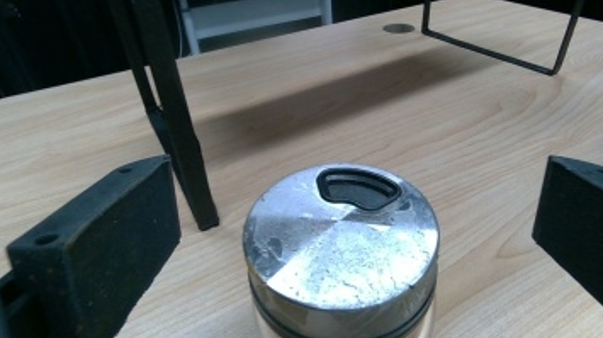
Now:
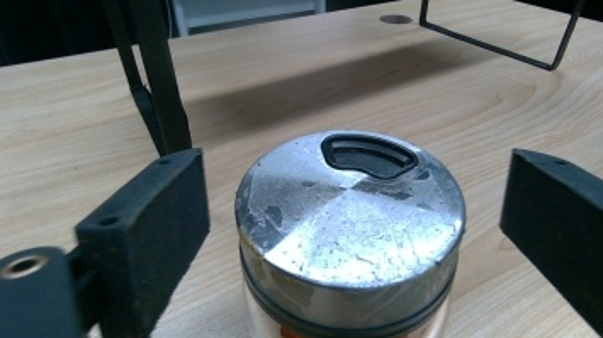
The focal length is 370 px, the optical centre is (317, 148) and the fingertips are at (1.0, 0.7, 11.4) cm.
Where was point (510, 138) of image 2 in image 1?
[510, 146]
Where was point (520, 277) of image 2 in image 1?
[516, 284]
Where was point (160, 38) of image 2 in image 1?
[169, 70]
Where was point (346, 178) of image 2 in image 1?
[337, 211]
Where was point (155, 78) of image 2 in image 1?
[167, 102]
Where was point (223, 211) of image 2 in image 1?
[236, 227]
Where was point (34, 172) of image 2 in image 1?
[62, 194]
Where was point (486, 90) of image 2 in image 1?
[487, 98]
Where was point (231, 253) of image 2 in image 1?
[244, 268]
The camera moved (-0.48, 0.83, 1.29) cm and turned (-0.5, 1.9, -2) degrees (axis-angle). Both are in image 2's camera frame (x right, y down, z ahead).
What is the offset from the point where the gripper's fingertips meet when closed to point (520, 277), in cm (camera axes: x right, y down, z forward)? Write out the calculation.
Same point in image 1: (516, 284)
Lens distortion: small
Corrected for the turn = (516, 284) rotated by (0.5, -1.9, 2) degrees = (495, 285)
Parallax in x = 495 − 520 = -25 px
Pixels from centre = 495 − 317 = 178 px
Depth = (focal length × move right − pixels from centre × move ahead) ÷ parallax = (370 × (-0.48) − 178 × 1.29) ÷ (-25) = (-177.6 − 229.62) ÷ (-25) = -407.22 ÷ (-25) = 16.3 cm
Right of the camera = (x − centre x) × depth ÷ focal length = (520 − 317) × 16.3 ÷ 370 = 8.9 cm
Down from the camera = (y − centre y) × depth ÷ focal length = (277 − 148) × 16.3 ÷ 370 = 5.7 cm
Offset = (right, down, depth) − fingertips = (8.9, 5.7, 16.3) − (1.0, 0.7, 11.4) = (7.9, 5.0, 4.9) cm
Is that point where the fingertips would close? no
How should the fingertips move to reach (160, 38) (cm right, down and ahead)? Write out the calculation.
Same point in image 1: (169, 70)
Lens distortion: small
Corrected for the turn = (169, 70) rotated by (0.5, -1.9, 2) degrees = (157, 60)
Parallax in y = 60 − 38 = 22 px
Pixels from centre = 60 − 148 = -88 px
Depth = (focal length × move down − pixels from centre × move ahead) ÷ parallax = (370 × 0.83 − (-88) × 1.29) ÷ 22 = (307.1 − (-113.52)) ÷ 22 = 420.62 ÷ 22 = 19.1 cm
Right of the camera ≈ -8.2 cm
Down from the camera ≈ -5.8 cm
Offset = (right, down, depth) − fingertips = (-8.2, -5.8, 19.1) − (1.0, 0.7, 11.4) = (-9.2, -6.5, 7.7) cm
Is that point where the fingertips would close? no
